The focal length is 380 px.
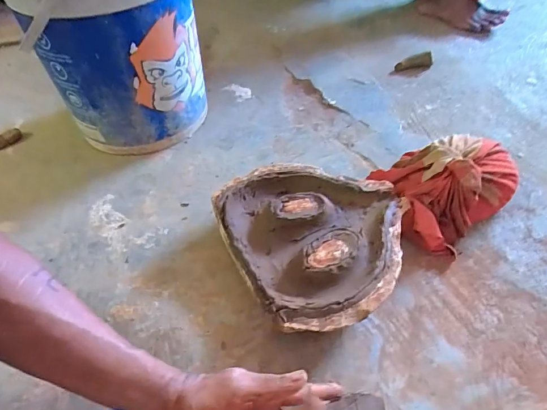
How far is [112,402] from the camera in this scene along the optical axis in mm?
332

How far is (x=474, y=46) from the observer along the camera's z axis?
2.946 ft

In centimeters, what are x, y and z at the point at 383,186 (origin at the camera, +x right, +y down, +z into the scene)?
(17.3, -3.0, 59.4)

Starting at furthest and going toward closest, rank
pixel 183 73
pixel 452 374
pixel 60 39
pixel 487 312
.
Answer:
pixel 183 73 > pixel 60 39 > pixel 487 312 > pixel 452 374

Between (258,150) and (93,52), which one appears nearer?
(93,52)

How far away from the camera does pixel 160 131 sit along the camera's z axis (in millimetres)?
709

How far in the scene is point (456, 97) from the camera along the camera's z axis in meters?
0.774

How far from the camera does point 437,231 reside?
0.536 meters

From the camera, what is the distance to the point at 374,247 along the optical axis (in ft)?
1.694

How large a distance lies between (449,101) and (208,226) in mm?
552

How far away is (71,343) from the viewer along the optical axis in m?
0.317

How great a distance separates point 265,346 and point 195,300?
0.118m

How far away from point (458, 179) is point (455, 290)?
0.529 feet

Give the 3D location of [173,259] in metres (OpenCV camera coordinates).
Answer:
(-0.151, 0.081, 0.568)

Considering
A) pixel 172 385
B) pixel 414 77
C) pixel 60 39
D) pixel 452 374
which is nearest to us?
pixel 172 385

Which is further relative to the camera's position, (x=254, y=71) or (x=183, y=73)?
(x=254, y=71)

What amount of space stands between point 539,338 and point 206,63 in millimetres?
812

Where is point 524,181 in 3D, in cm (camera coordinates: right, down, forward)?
(41.8, -3.9, 63.0)

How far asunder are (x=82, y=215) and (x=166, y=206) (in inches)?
5.58

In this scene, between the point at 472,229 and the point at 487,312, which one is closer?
the point at 487,312

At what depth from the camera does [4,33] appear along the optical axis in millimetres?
1094

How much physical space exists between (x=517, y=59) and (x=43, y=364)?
1.030 m

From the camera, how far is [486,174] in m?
0.574
